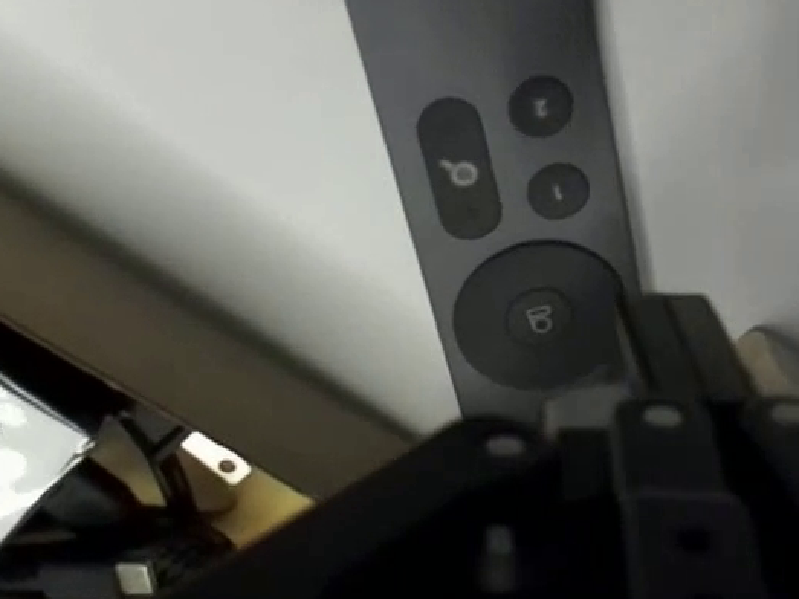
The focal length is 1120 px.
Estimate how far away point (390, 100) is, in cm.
22.5
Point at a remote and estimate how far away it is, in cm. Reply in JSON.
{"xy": [466, 19], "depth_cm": 21.8}
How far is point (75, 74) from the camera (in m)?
0.222
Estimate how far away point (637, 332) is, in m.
0.152
